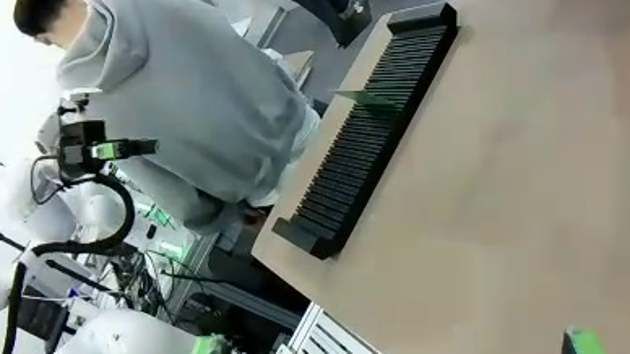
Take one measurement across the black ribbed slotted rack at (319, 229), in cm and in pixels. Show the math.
Actual size ≈ 47.7 cm
Opposite edges: (302, 247), (438, 5)
Size in the image = sqrt((438 - 302)^2 + (247 - 5)^2) = 278 px
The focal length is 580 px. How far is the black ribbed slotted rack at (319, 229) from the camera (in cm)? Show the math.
Depth = focal length * actual size / size in the image = 580 * 47.7 / 278 = 99.5 cm
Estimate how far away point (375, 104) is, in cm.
103.2
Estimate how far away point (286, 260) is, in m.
1.051
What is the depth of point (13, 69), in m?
4.152
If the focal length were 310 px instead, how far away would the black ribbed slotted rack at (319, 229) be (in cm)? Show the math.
Depth = focal length * actual size / size in the image = 310 * 47.7 / 278 = 53.2 cm
